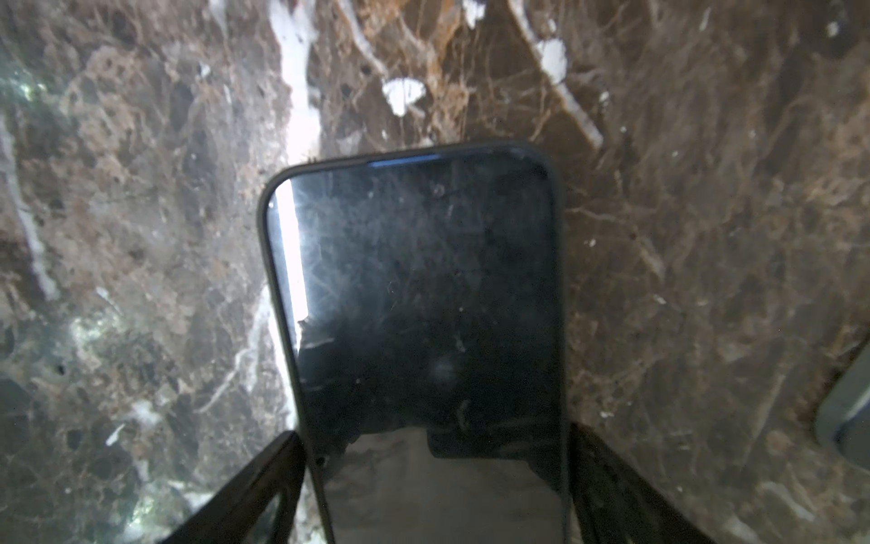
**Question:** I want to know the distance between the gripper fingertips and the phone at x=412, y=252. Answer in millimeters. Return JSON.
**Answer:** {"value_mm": 59}

